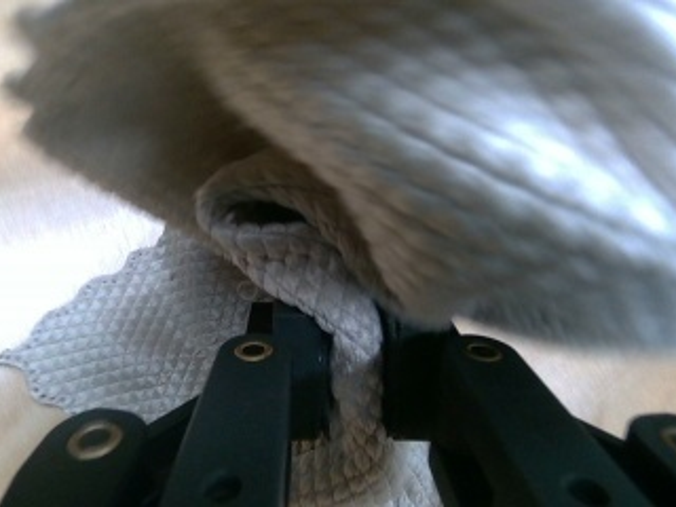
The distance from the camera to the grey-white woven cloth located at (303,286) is 8 centimeters.
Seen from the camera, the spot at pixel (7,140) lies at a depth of 11 centimeters.
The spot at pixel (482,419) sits 6 centimeters from the camera.
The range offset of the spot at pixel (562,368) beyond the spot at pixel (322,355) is 5 centimeters.
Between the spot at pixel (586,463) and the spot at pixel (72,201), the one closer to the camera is the spot at pixel (586,463).
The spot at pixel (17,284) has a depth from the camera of 11 centimeters.
